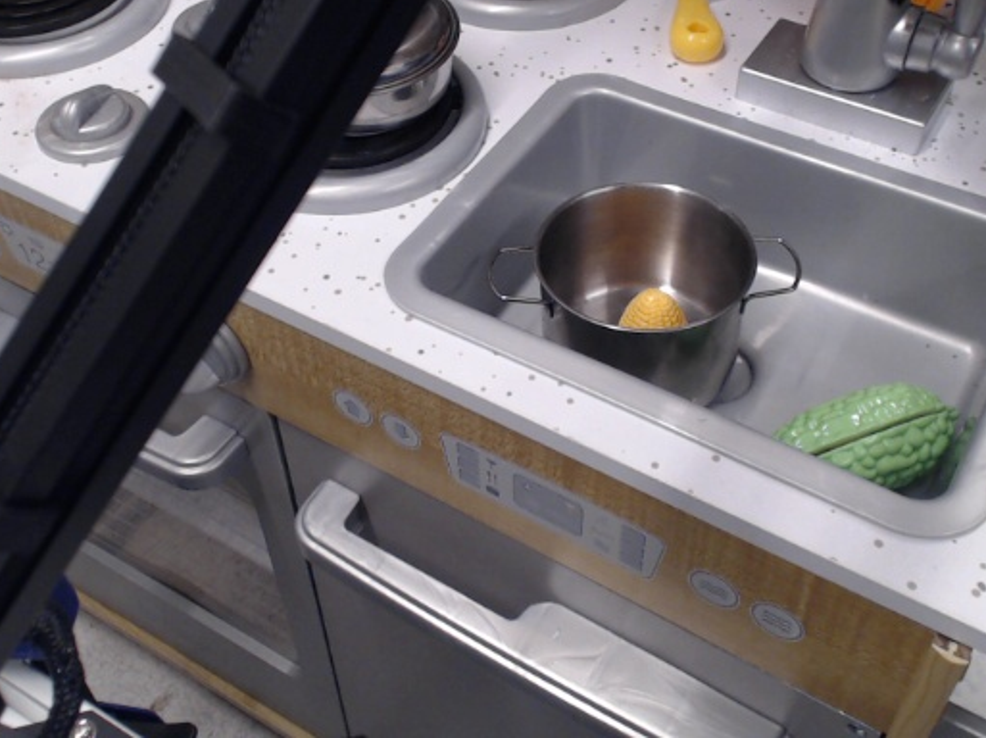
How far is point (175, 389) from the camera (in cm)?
19.1
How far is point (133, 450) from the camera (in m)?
0.192
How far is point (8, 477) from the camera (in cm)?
17.9
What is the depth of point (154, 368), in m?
0.186
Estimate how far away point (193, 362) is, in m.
0.191
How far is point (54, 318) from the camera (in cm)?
18.3
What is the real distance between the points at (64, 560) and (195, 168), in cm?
7.2
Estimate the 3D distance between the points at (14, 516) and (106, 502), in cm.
1.6
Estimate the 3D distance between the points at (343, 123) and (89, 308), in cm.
4.8
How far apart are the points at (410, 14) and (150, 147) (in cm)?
4.5
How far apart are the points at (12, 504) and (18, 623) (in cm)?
2.8
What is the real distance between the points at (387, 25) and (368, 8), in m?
0.005
